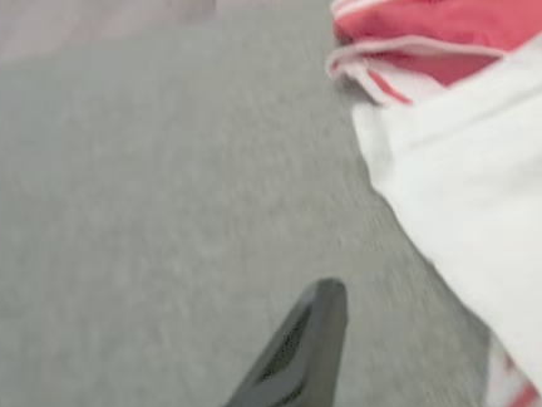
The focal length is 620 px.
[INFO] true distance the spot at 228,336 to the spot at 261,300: 0.012 metres.
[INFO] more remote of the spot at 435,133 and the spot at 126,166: The spot at 126,166.
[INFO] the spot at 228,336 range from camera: 0.151 metres.
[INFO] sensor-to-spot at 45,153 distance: 0.246 metres.
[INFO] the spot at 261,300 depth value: 0.156 metres.
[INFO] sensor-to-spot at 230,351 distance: 0.148 metres.
